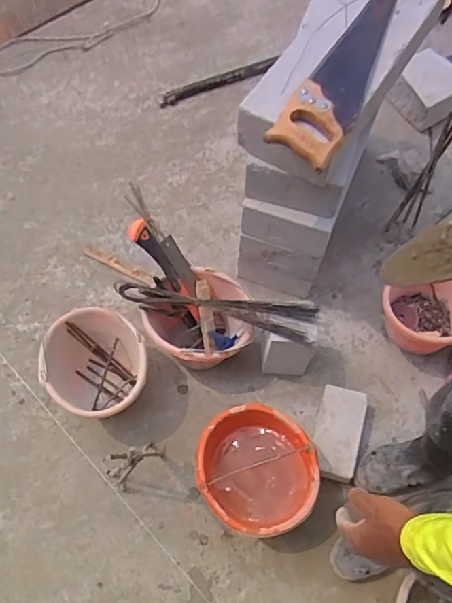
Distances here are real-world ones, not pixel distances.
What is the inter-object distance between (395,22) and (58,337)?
990mm

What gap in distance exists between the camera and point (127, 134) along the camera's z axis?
1.62 metres

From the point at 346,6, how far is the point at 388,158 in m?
0.55

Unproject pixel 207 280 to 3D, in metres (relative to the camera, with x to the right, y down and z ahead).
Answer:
(-0.044, -0.048, 1.187)

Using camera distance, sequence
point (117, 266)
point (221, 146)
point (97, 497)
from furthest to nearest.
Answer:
point (221, 146)
point (117, 266)
point (97, 497)

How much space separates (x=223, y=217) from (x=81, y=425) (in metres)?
0.70

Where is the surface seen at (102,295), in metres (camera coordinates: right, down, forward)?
(-0.333, -0.015, 1.343)

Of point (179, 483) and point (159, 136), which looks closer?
point (179, 483)

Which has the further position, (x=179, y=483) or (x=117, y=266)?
(x=117, y=266)

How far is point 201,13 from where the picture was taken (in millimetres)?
1892

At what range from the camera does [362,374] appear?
1.27 m

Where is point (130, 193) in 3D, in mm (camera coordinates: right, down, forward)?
(-286, -318, 1506)

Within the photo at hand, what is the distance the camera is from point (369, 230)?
1437mm

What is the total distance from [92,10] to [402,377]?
166.3 centimetres

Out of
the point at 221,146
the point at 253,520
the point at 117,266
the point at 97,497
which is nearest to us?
the point at 253,520

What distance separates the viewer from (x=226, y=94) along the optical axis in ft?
5.61

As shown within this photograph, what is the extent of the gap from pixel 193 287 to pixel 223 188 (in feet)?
1.52

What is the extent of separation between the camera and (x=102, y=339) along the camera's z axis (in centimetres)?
117.0

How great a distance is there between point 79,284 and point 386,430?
884mm

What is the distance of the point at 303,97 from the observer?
943 mm

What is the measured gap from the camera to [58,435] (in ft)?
3.79

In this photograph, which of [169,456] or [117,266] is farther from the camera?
[117,266]

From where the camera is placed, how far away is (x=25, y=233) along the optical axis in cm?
142.7
